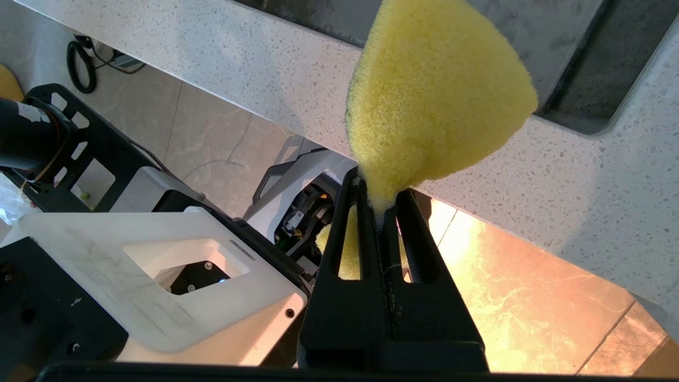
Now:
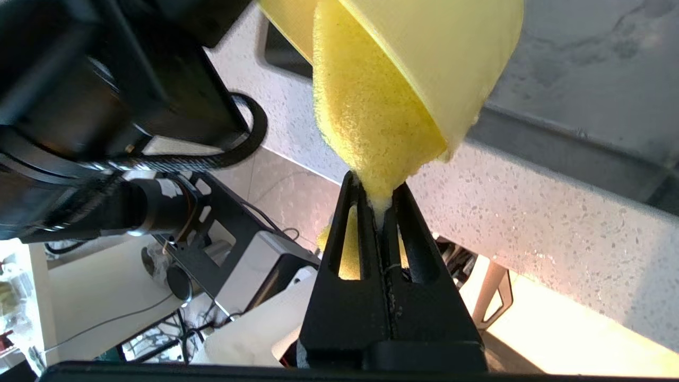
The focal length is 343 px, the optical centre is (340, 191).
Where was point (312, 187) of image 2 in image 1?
[230, 176]
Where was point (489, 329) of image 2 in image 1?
hidden
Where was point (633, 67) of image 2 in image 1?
[511, 25]
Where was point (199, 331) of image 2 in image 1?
hidden
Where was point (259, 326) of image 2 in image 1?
[112, 226]
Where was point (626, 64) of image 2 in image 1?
[506, 23]
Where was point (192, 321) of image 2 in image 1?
hidden
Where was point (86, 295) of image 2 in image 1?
out of view
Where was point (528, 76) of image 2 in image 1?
hidden
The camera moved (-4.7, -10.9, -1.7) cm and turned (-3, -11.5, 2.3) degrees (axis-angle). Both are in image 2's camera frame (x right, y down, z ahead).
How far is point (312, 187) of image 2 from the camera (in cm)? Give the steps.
Match in image 1: (230, 176)
Lens distortion: small
With the camera's turn undone = (230, 176) rotated by (3, 11.5, -2.3) degrees = (301, 162)
Disparity in y = 162 − 187 = -25 px
Pixels from centre = 162 − 191 = -29 px
Depth = (focal length × move down − pixels from centre × move ahead) / disparity = (343 × (-10.9) − (-29) × (-1.7)) / (-25) = (-3738.7 − 49.3) / (-25) = -3788 / (-25) = 151.5 cm
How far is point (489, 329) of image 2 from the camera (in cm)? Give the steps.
Match in image 1: hidden, so can't triangulate
Estimated depth ≈ 111.9 cm
